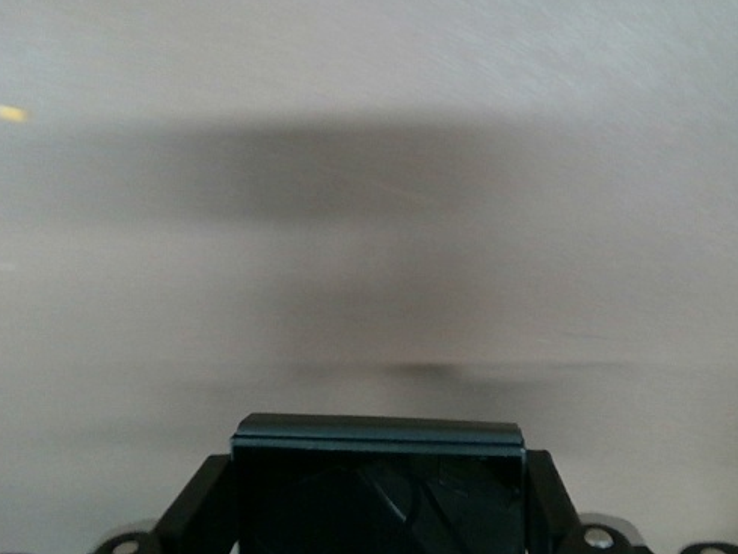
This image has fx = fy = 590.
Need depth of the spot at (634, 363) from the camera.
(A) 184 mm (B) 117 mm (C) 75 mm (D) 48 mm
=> A
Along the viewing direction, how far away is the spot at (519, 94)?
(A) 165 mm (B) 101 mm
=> A
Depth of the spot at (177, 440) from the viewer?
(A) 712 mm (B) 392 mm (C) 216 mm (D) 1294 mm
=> C
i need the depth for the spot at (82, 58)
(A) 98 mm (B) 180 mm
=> B
